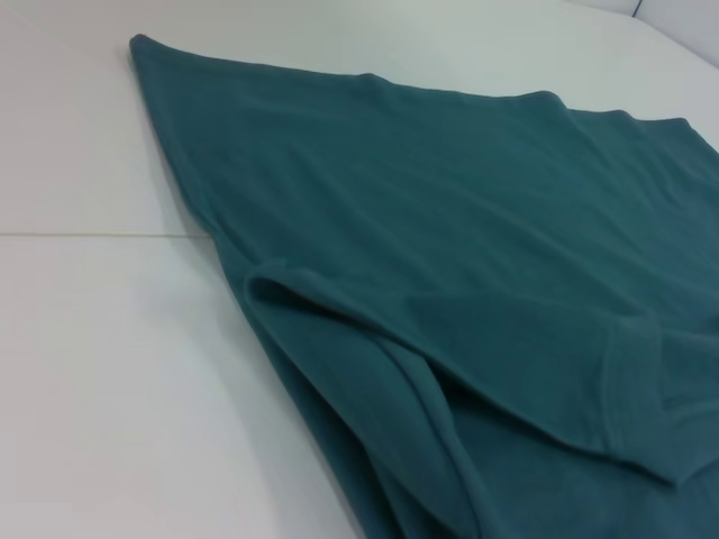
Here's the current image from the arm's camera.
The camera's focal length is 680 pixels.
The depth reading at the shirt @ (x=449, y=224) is 40 centimeters.
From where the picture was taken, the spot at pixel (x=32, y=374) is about 24 centimeters away.
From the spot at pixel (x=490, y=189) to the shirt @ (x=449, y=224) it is 6 centimeters.
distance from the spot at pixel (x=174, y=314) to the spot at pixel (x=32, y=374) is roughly 6 centimeters
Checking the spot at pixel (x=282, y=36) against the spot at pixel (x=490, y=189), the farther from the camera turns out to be the spot at pixel (x=282, y=36).
